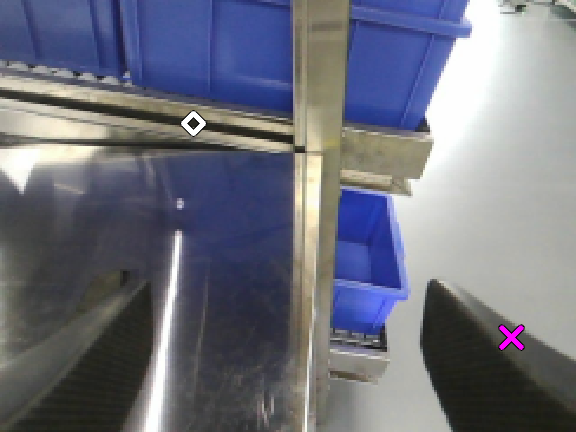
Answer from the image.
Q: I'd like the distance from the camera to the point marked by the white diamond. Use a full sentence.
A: The point marked by the white diamond appears at a camera distance of 645 mm.
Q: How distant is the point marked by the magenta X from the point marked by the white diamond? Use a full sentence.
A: The vector from the point marked by the white diamond to the point marked by the magenta X has a length of 589 mm.
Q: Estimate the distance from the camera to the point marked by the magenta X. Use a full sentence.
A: The range from the camera to the point marked by the magenta X is 107 mm.
